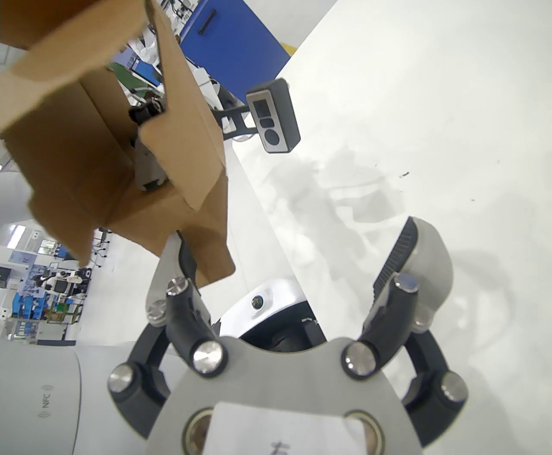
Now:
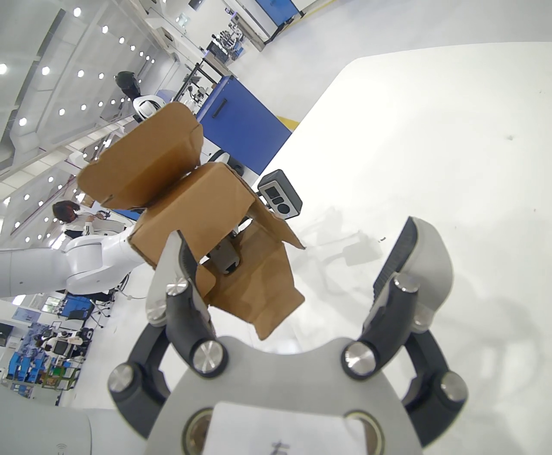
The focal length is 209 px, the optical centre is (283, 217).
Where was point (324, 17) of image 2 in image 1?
out of view
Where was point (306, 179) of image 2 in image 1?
[313, 105]
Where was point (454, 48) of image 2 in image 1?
out of view
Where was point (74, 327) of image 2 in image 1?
[72, 267]
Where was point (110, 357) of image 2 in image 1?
[110, 294]
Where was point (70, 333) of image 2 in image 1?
[68, 273]
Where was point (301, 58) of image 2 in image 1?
out of view
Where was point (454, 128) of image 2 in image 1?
[505, 43]
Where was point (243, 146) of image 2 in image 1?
[236, 73]
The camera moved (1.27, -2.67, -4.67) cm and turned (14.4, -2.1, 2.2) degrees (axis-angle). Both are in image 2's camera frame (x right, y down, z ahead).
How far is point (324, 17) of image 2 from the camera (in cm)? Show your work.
Same point in image 1: out of view, so can't triangulate
Estimated depth ≈ 349.2 cm
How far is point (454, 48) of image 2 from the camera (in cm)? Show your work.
Same point in image 1: out of view, so can't triangulate
Estimated depth ≈ 38.4 cm
